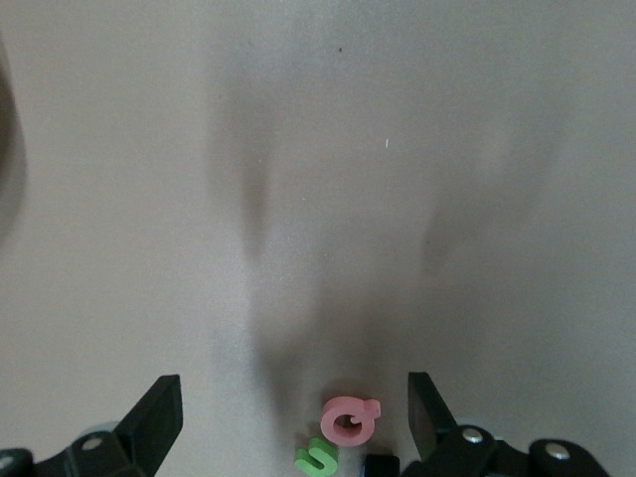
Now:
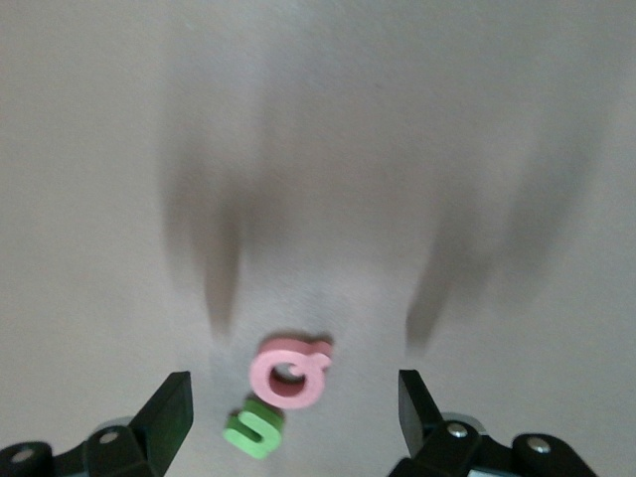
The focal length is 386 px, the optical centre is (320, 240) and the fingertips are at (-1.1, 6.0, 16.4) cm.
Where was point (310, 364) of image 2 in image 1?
[365, 416]
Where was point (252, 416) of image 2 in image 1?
[318, 450]
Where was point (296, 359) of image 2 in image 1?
[354, 412]
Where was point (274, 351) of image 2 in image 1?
[338, 405]
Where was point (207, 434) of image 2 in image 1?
[280, 462]
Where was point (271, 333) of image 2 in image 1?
[334, 389]
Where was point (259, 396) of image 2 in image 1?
[325, 436]
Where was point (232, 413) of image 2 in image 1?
[303, 448]
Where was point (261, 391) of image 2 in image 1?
[327, 433]
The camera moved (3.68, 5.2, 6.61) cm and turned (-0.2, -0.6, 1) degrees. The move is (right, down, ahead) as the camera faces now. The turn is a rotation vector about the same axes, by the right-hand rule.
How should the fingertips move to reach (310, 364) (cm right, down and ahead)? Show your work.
Same point in image 1: (365, 416)
Lens distortion: small
Corrected for the turn = (365, 416) rotated by (0.2, 0.6, -1) degrees = (372, 414)
Disparity in x = 372 - 310 = 62 px
Pixels from centre = 372 - 320 = 52 px
Depth = (focal length × move right - pixels from centre × move ahead) / disparity = (386 × 3.68 - 52 × 6.61) / 62 = (1420.48 - 343.72) / 62 = 1076.76 / 62 = 17.4 cm
Right of the camera = (x - centre x) × depth / focal length = (310 - 320) × 17.4 / 386 = -0.5 cm
Down from the camera = (y - centre y) × depth / focal length = (364 - 240) × 17.4 / 386 = 5.6 cm
Offset = (right, down, depth) - fingertips = (-0.5, 5.6, 17.4) - (-1.1, 6.0, 16.4) = (0.6, -0.4, 1.0) cm
Between the fingers? maybe
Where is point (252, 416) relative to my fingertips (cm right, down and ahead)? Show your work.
Same point in image 1: (318, 450)
Lens distortion: small
Corrected for the turn = (318, 450) rotated by (0.2, 0.6, -1) degrees = (326, 448)
Disparity in x = 326 - 252 = 74 px
Pixels from centre = 326 - 320 = 6 px
Depth = (focal length × move right - pixels from centre × move ahead) / disparity = (386 × 3.68 - 6 × 6.61) / 74 = (1420.48 - 39.66) / 74 = 1380.82 / 74 = 18.7 cm
Right of the camera = (x - centre x) × depth / focal length = (252 - 320) × 18.7 / 386 = -3.3 cm
Down from the camera = (y - centre y) × depth / focal length = (416 - 240) × 18.7 / 386 = 8.5 cm
Offset = (right, down, depth) - fingertips = (-3.3, 8.5, 18.7) - (-1.1, 6.0, 16.4) = (-2.2, 2.5, 2.3) cm
Between the fingers? no
